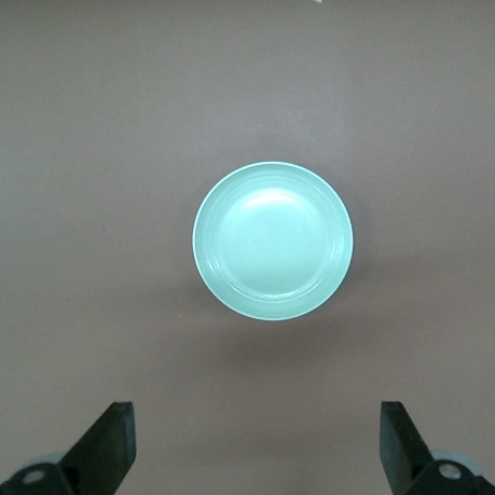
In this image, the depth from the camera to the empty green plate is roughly 53.2 cm.
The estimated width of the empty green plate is 19.8 cm.
